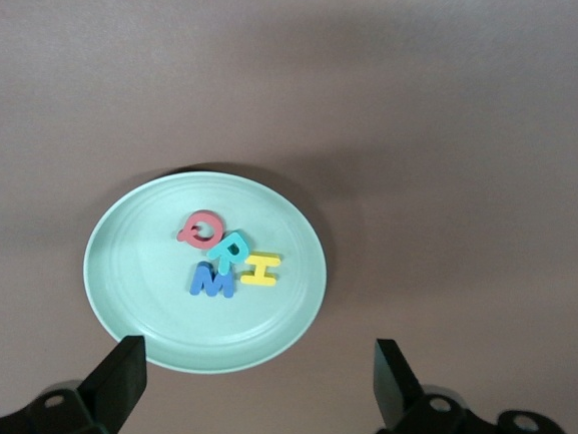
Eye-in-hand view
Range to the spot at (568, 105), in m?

0.319 m

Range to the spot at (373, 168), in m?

0.325 m

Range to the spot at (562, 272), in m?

0.392 m

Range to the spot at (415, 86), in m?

0.300 m

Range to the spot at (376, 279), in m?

0.372 m

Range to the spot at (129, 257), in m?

0.331 m

